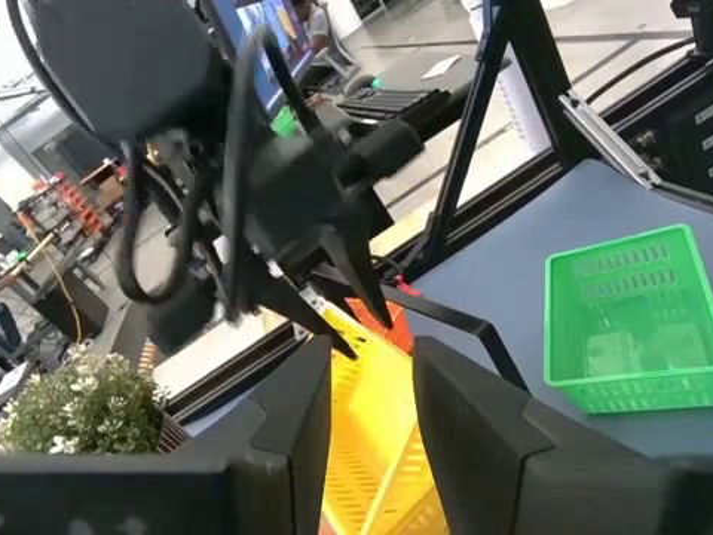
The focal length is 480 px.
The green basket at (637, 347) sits 37 cm from the gripper's fingertips.
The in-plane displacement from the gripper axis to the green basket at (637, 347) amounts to 24 cm right and 14 cm down.
